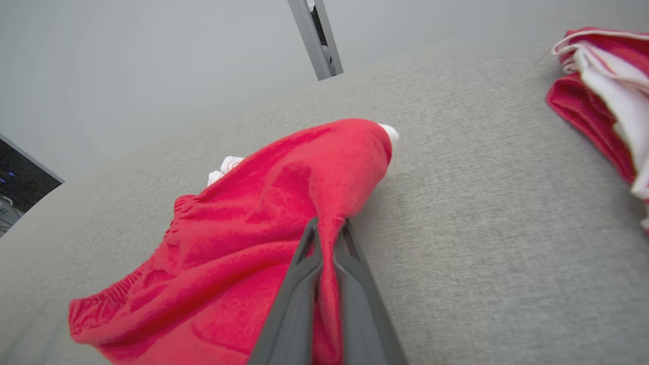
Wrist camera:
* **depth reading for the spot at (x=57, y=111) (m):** 0.701
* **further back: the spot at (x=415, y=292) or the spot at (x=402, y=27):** spot at (x=402, y=27)
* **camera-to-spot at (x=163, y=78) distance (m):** 0.651
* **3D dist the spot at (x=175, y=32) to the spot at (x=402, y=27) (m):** 0.501
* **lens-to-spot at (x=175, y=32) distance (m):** 0.588
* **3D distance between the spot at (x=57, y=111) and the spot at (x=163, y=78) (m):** 0.352
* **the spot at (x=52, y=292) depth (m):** 0.221
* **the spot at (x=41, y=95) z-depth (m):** 0.668
